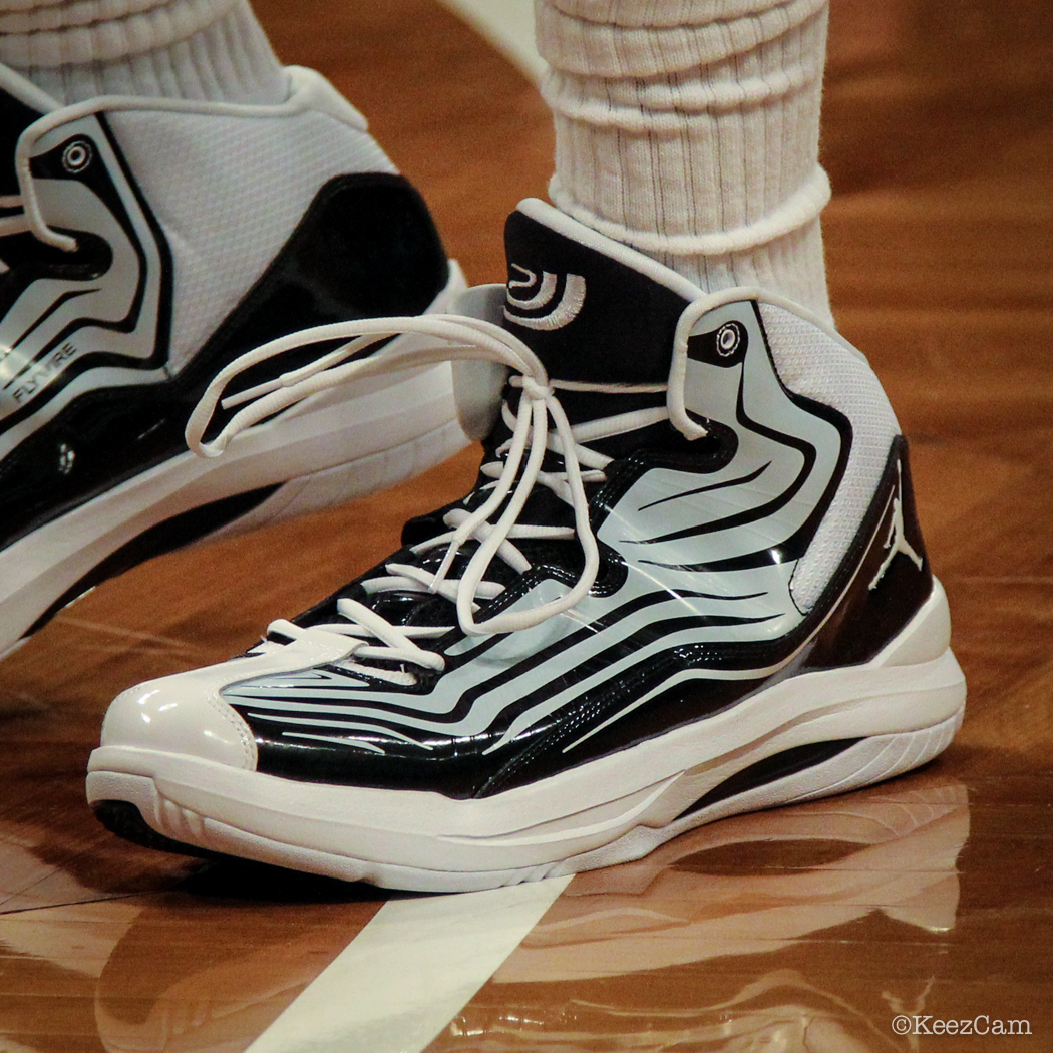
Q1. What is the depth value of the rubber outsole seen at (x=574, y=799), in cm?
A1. about 76.6 centimetres

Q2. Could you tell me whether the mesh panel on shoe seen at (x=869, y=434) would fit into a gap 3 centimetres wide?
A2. no

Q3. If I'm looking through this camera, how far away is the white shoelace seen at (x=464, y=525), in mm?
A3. about 787 millimetres

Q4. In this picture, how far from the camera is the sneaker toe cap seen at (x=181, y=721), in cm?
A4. about 72.6 centimetres

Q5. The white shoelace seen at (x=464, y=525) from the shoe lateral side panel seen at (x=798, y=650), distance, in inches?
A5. about 5.1 inches

